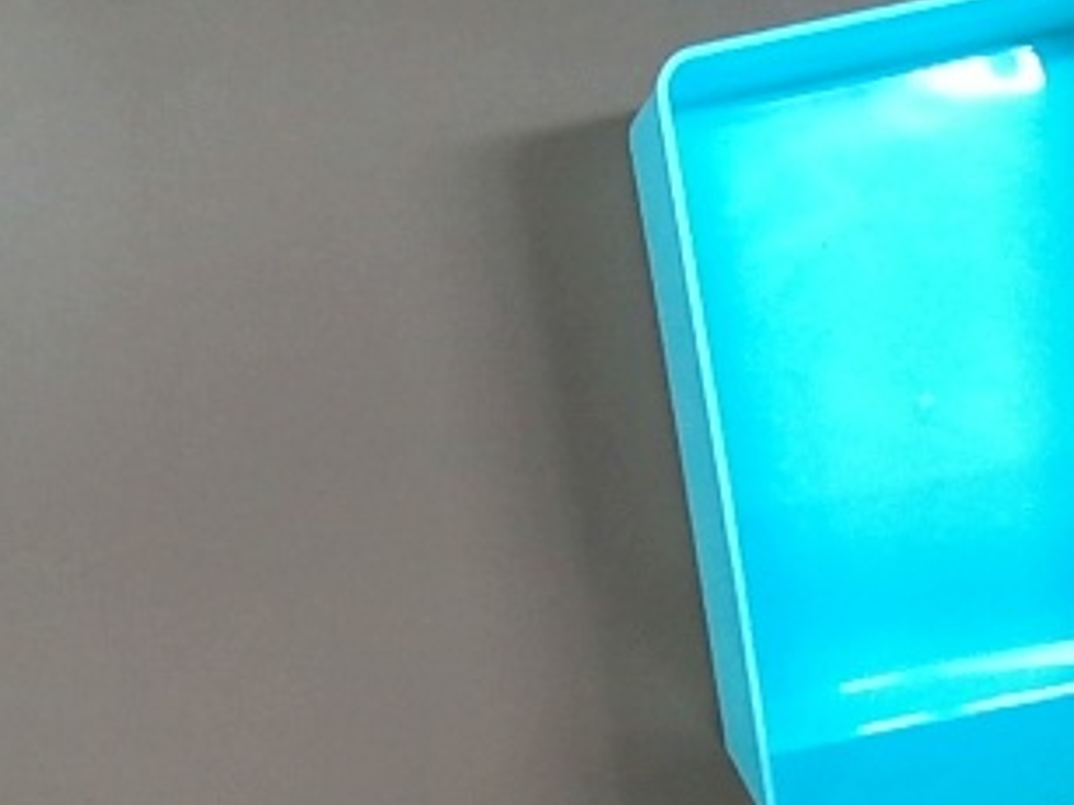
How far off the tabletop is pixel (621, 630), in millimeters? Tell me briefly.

Measured up from the tabletop, pixel (621, 630) is at 0 millimetres.

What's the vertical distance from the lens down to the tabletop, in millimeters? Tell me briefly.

The camera is 605 millimetres above the tabletop.

